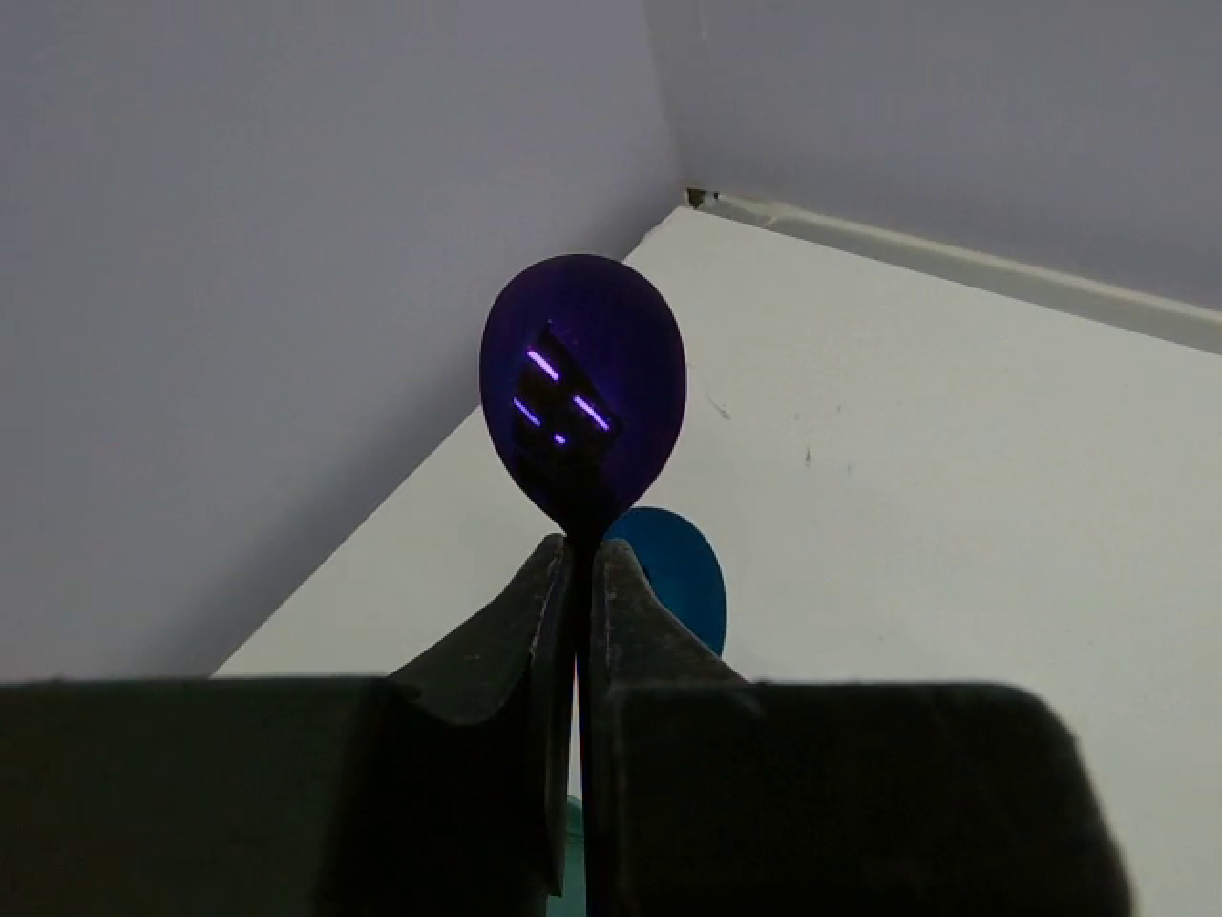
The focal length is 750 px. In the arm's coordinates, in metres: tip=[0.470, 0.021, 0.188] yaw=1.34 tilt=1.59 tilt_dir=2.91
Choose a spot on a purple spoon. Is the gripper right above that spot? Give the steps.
Purple spoon: at (583, 394)
Going straight down, the gripper lands at: (587, 550)
Gap right in the image ~ 0.008 m
Gap up in the image ~ 0.009 m
Image right, in the arm's axes = (cos(yaw), sin(yaw)) = (cos(1.34), sin(1.34)) = (0.229, 0.973)
Image up, in the arm's axes = (-sin(yaw), cos(yaw)) = (-0.973, 0.229)
Move = gap right * image right + gap up * image up = 0.008 * (0.229, 0.973) + 0.009 * (-0.973, 0.229) = (-0.007, 0.010) m
Goal = tip + move = (0.470, 0.021) + (-0.007, 0.010) = (0.463, 0.031) m
Length of the move = sqrt((-0.007)**2 + 0.010**2) = 0.012 m
Lined up (within 0.02 m)? 0.012 < 0.02, so yes
